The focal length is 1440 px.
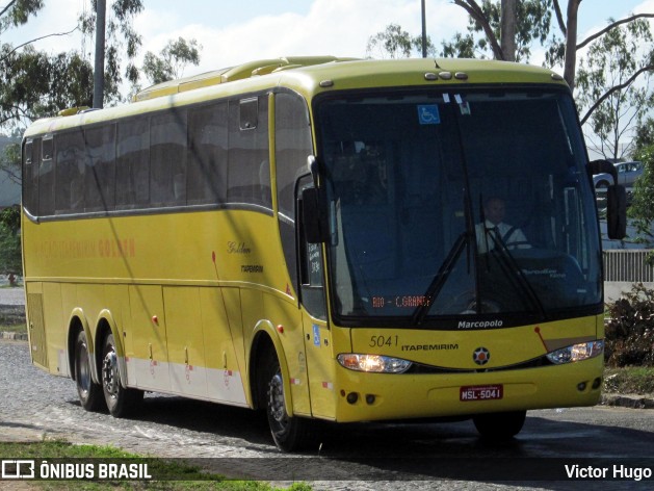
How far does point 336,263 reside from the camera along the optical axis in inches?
442

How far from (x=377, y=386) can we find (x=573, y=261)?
6.28ft

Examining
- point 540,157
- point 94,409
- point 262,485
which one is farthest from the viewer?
point 94,409

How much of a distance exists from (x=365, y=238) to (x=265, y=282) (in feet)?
5.31

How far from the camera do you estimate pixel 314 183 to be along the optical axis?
1129 cm

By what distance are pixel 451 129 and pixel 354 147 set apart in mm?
813

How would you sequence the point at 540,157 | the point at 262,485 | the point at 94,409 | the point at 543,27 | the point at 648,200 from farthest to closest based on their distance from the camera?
the point at 543,27
the point at 648,200
the point at 94,409
the point at 540,157
the point at 262,485

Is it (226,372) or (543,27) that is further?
(543,27)

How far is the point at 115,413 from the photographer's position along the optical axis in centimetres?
1673

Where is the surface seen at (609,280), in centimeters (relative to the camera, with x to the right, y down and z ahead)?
(613, 76, 3119)

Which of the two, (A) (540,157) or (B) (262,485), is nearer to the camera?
(B) (262,485)

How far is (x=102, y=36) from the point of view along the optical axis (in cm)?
2898

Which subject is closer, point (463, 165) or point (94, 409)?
point (463, 165)

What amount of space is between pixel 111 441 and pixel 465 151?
4735mm

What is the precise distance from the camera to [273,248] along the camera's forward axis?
1231cm

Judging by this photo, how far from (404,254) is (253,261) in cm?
208

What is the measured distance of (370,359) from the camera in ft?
36.2

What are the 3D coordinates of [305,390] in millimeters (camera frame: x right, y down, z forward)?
(-177, 1176, 11664)

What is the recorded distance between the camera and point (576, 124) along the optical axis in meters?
12.0

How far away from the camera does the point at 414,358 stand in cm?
1103

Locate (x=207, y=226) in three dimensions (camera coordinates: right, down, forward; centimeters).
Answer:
(-115, -19, 1386)

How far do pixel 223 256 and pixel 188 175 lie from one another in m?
1.24

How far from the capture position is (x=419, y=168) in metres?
11.4
